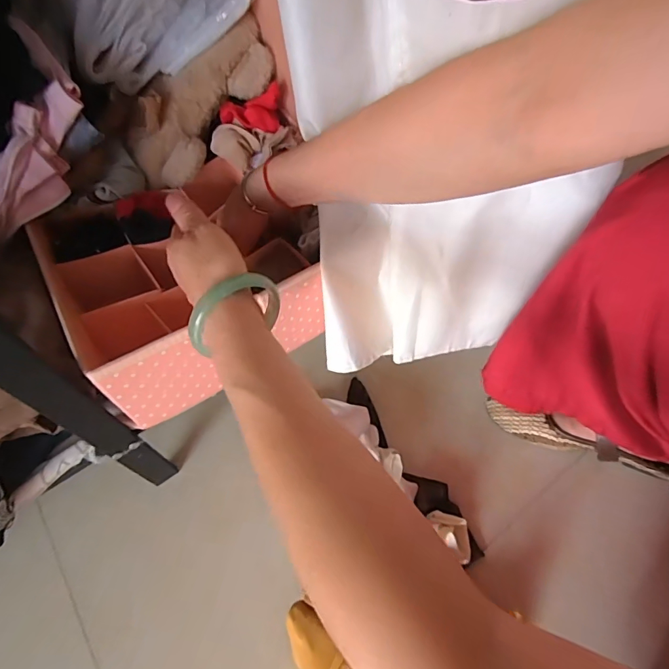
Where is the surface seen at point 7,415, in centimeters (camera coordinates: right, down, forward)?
(-24.6, 6.1, 32.5)

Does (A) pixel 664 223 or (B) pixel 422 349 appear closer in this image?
(A) pixel 664 223

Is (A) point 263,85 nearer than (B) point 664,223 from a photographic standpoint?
No

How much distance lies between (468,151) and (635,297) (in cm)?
12.3

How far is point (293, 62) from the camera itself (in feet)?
0.902

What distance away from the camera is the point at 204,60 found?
476 mm

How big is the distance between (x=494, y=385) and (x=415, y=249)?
19.9cm

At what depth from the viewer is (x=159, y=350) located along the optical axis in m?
0.352

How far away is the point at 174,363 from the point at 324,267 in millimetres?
156

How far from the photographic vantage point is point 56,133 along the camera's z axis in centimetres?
40.3

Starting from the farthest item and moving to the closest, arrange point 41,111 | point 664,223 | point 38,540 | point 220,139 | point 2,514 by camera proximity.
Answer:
point 38,540 → point 220,139 → point 41,111 → point 2,514 → point 664,223

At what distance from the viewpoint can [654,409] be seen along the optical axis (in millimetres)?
295

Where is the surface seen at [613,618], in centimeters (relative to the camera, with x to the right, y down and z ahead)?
(29.5, 30.1, 45.7)

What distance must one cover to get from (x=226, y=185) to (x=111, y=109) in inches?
5.53

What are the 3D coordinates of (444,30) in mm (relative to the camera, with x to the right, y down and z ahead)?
(62, -172, 245)

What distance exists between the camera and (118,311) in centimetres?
39.9

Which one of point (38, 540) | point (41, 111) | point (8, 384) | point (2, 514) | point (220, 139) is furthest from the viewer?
point (38, 540)

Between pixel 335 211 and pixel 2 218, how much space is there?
308 millimetres

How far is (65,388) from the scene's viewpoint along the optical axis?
32.4 cm

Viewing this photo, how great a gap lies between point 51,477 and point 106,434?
0.183ft

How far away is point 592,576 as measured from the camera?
484 millimetres

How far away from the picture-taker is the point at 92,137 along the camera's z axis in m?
0.422
